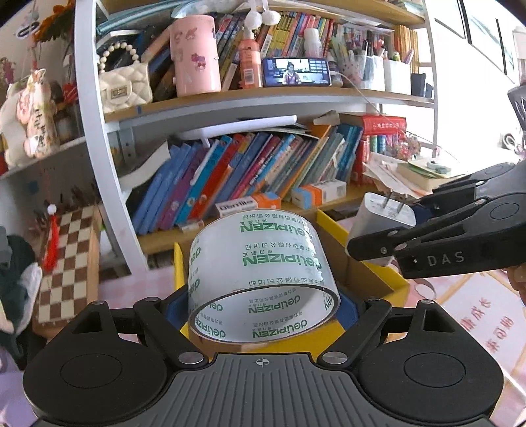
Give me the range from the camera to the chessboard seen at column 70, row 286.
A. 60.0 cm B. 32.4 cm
B
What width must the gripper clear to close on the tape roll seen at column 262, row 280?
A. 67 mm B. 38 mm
A
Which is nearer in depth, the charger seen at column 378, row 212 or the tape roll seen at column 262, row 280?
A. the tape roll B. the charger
A
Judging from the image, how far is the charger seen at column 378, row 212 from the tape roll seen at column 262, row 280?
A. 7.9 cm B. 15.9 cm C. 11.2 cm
C
